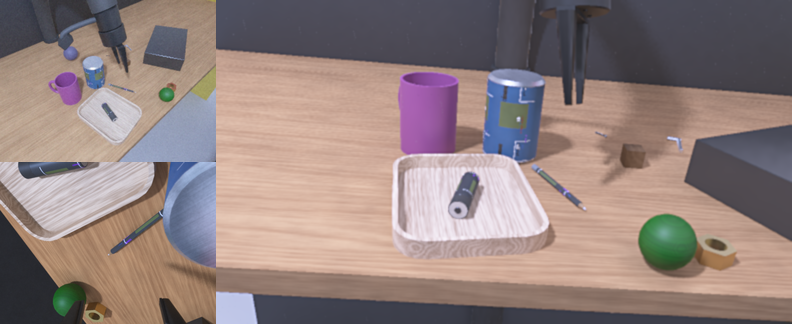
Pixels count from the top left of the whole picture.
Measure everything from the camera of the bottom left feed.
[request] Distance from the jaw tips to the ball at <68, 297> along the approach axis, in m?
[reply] 0.106 m from the fingertips.
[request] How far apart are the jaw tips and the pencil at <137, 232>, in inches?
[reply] Approximately 3.9 in.
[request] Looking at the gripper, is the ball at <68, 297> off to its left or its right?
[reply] The answer is left.
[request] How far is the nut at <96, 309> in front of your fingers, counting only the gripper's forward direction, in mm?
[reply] Looks like 131 mm.
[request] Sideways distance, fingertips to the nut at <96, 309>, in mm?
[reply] Should be 41 mm left.
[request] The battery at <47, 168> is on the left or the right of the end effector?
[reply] Left, as far as I can tell.
